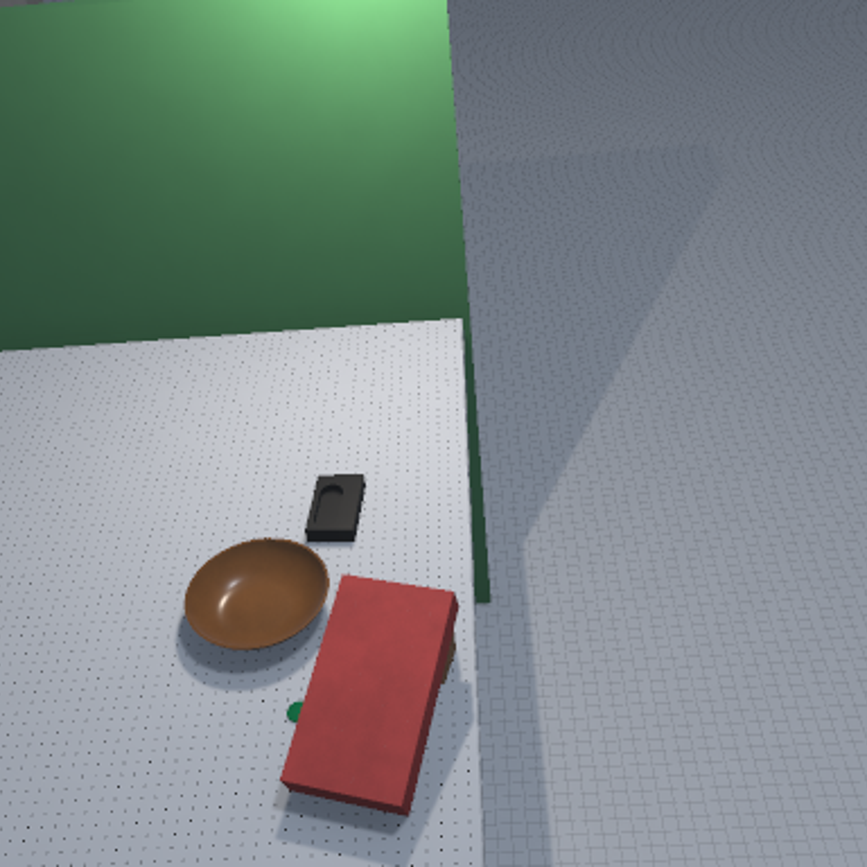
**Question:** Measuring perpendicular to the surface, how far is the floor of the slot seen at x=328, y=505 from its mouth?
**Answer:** 1 cm

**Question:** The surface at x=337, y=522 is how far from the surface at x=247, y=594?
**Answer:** 12 cm

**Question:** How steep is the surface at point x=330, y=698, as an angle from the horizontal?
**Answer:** 17 degrees

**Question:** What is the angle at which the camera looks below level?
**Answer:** 40 degrees

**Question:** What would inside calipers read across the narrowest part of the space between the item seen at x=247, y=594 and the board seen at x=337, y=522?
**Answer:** 3 cm

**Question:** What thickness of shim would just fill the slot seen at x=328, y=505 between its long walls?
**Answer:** 3 cm

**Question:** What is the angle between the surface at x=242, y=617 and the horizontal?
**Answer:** 0 degrees

